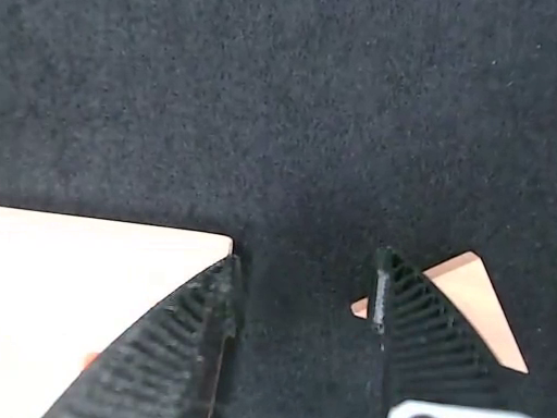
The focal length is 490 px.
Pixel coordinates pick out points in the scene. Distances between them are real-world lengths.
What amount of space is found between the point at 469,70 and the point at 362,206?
0.145 ft

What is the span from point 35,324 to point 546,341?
140mm

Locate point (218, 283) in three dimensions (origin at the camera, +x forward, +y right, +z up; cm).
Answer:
(11.6, -1.4, -1.7)

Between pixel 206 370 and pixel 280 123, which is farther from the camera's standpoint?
pixel 280 123

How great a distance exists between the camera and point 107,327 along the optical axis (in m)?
0.134

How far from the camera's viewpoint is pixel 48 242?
13.1 centimetres

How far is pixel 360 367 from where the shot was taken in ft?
0.452

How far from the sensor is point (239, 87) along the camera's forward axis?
12.8 cm

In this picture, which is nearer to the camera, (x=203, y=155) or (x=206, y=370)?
(x=206, y=370)

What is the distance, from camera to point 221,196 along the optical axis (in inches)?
5.21

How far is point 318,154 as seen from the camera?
130 mm

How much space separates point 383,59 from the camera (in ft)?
0.416

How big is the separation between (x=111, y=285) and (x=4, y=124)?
5.1 cm

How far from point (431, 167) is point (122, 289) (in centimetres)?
8.8

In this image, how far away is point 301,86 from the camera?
12.8cm

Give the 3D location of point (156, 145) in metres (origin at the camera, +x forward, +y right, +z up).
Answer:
(0.131, -0.032, 0.017)

